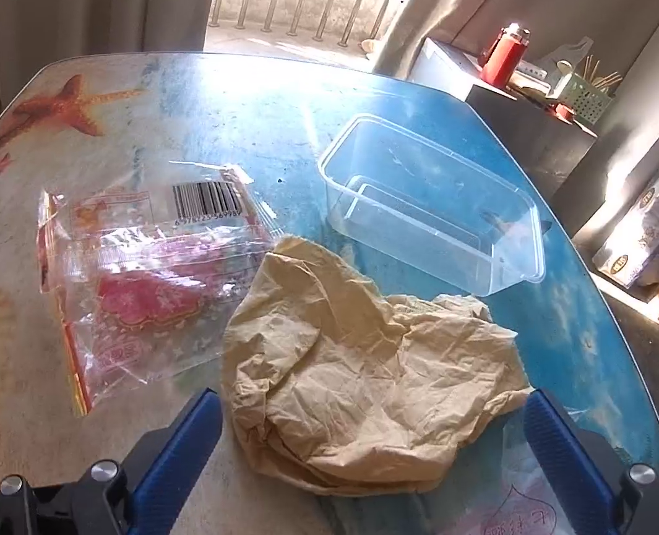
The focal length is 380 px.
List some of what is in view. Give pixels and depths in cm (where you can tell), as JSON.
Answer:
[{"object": "crumpled brown paper", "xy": [369, 369], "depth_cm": 18.3}, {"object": "barcode", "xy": [207, 201], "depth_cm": 20.4}, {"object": "empty clear plastic container", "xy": [430, 208]}]

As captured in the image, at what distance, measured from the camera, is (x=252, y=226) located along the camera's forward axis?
213mm

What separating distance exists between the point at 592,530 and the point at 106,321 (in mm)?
206

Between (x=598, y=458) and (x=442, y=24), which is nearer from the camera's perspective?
(x=598, y=458)

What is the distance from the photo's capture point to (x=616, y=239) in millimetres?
1123

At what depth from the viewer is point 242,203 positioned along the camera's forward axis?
0.711 feet

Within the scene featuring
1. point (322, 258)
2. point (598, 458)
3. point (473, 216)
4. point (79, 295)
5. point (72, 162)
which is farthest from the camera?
point (473, 216)

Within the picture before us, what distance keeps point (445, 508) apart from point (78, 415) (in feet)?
0.616

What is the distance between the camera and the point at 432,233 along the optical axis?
0.709 ft

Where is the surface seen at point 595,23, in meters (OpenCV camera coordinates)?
(0.859, -0.856, 0.847)

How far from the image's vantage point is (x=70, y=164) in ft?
0.778

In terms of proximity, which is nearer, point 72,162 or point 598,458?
point 598,458

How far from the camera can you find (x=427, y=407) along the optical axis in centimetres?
15.2

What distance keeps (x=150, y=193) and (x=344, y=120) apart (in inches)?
9.21

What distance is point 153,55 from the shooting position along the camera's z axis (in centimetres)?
37.5

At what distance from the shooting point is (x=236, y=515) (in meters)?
0.138

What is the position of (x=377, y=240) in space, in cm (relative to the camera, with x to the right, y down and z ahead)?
(3.2, -1.8, 25.4)

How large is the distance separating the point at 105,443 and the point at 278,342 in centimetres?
9.8
